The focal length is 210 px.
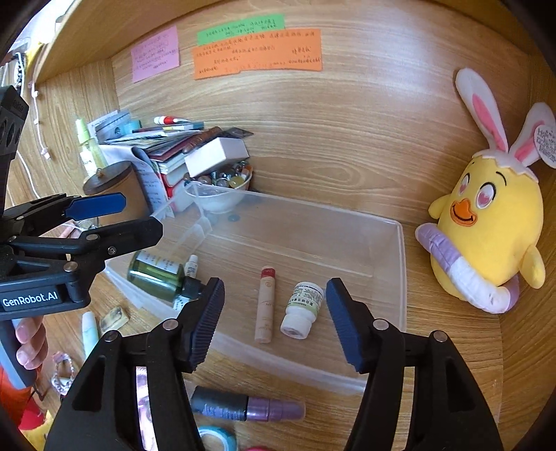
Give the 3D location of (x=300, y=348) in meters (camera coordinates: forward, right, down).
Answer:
(0.178, 0.024, 0.110)

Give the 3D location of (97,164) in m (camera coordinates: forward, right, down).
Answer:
(0.263, -0.301, -0.112)

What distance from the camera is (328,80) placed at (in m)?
0.225

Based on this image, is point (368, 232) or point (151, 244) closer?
point (151, 244)

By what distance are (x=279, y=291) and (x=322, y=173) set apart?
19.0cm

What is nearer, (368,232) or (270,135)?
(368,232)

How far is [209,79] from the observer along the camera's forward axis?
0.274 meters

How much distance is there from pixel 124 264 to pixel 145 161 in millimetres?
173

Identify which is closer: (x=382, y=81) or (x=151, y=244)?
(x=151, y=244)

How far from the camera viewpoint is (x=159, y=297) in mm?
184

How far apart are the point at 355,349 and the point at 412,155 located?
279 mm

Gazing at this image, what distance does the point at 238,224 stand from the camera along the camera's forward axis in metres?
0.286

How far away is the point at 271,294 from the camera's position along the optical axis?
20.9 centimetres

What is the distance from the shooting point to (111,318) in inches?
7.23

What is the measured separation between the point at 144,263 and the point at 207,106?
27.7cm

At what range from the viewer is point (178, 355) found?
0.062 m

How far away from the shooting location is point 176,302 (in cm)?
19.5
